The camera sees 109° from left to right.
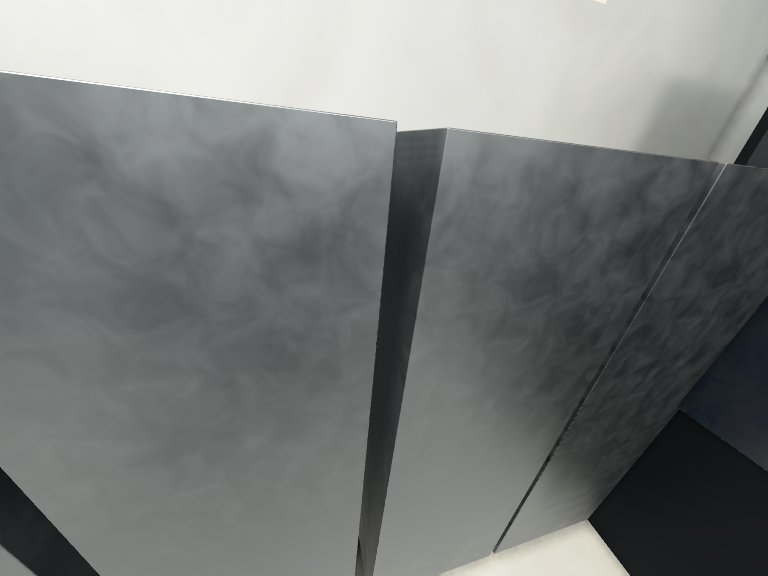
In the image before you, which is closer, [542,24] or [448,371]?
[448,371]

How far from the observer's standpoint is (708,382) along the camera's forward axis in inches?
32.64

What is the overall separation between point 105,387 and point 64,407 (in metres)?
0.055

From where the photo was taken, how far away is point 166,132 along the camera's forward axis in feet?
0.826

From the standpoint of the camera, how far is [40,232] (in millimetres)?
261

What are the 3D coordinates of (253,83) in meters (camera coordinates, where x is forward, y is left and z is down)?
(0.678, 0.322, -0.504)

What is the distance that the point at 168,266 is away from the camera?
304 millimetres

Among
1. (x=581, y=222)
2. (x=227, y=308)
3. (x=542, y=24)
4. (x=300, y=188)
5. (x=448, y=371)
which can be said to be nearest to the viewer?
(x=300, y=188)

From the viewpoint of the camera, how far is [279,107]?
0.870 ft

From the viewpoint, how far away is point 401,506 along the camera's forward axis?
71.1 cm

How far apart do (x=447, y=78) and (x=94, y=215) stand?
0.872 m

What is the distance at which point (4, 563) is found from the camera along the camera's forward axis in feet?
1.440

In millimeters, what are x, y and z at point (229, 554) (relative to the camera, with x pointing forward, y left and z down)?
(600, 337, 581)

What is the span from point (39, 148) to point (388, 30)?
2.537ft

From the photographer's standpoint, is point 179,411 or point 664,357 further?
point 664,357

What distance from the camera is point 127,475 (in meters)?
0.423

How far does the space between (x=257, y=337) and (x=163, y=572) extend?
619 mm

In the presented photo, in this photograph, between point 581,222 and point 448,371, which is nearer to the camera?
point 581,222

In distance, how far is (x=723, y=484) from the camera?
830 millimetres

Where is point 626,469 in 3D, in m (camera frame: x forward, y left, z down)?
(1.068, -0.941, 0.704)

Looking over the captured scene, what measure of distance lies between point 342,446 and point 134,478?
32.6cm

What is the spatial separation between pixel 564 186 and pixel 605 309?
0.312m

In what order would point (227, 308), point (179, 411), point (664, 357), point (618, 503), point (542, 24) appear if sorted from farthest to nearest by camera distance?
point (618, 503), point (542, 24), point (664, 357), point (179, 411), point (227, 308)
